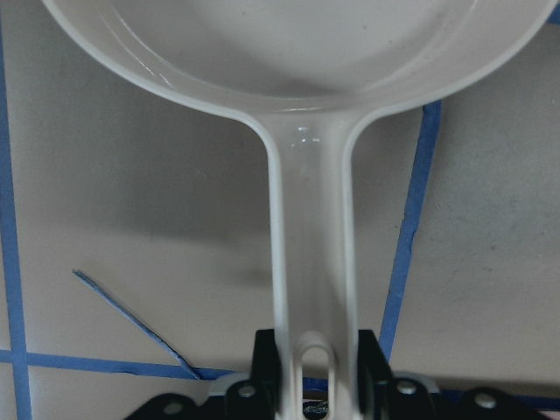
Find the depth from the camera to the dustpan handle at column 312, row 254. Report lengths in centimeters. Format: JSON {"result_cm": 15.5}
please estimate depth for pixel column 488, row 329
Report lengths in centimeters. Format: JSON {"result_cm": 26.0}
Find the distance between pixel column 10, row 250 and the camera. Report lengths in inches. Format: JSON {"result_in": 9.5}
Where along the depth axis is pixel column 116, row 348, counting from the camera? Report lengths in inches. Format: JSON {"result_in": 10.3}
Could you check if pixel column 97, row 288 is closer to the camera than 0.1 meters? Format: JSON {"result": false}
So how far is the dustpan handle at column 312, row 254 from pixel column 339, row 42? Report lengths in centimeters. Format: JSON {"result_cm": 11.1}
